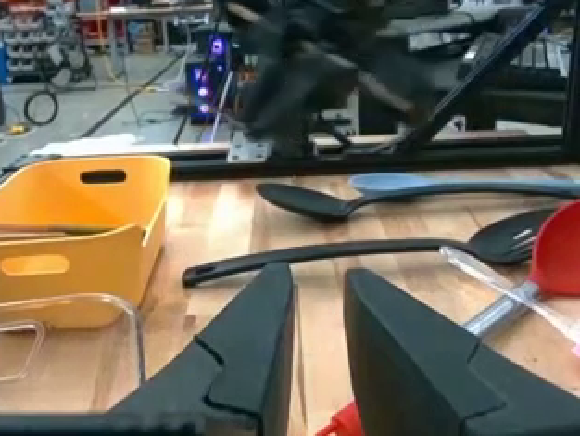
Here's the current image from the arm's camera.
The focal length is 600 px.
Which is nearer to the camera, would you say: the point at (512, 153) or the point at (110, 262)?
Should be the point at (110, 262).
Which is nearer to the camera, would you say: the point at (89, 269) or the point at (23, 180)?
Should be the point at (89, 269).
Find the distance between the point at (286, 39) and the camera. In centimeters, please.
I'd say 41.4 cm.
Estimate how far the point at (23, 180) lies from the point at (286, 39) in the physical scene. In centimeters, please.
They're about 25.6 cm apart.
